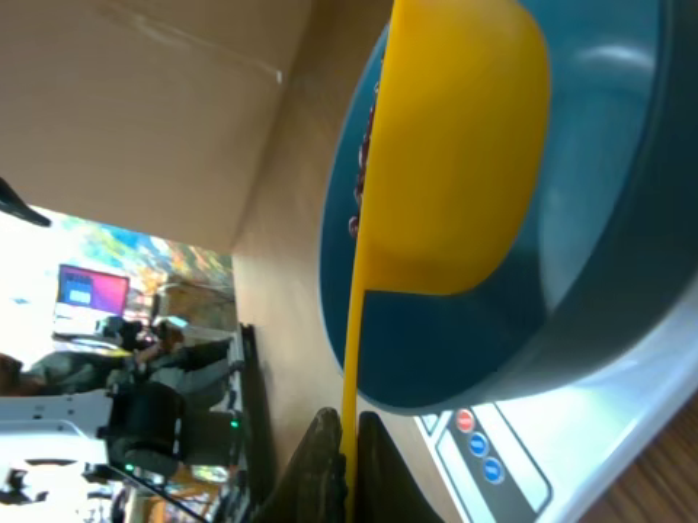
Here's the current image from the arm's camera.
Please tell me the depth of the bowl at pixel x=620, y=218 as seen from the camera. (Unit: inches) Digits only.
3.5

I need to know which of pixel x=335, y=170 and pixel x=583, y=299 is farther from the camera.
pixel x=335, y=170

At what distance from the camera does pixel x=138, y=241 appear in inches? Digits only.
97.9

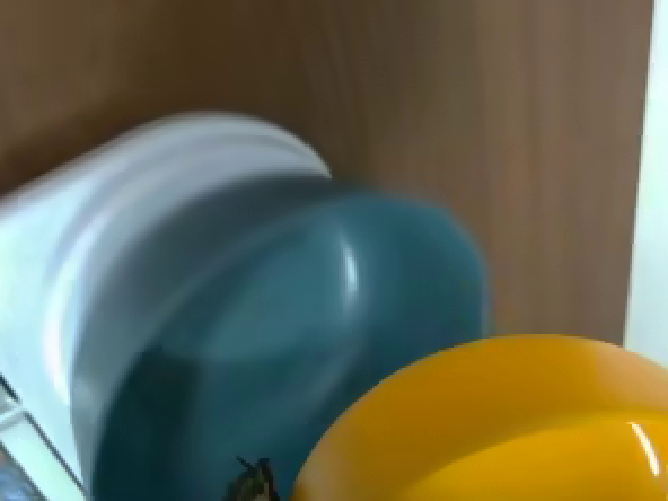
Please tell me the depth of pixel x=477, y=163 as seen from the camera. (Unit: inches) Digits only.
16.8

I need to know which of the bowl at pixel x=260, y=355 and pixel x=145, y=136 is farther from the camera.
bowl at pixel x=260, y=355

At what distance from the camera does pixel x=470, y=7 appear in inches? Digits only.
14.6

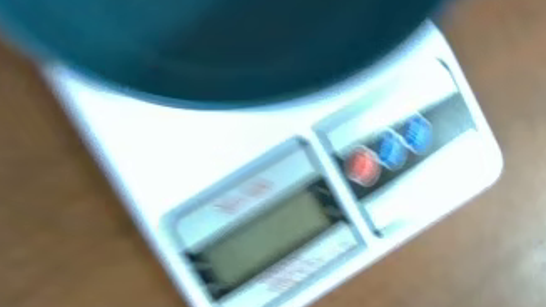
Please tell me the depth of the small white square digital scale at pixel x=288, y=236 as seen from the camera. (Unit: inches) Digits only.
9.0

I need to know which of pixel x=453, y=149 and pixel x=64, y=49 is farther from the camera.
pixel x=453, y=149

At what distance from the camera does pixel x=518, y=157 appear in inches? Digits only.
10.4

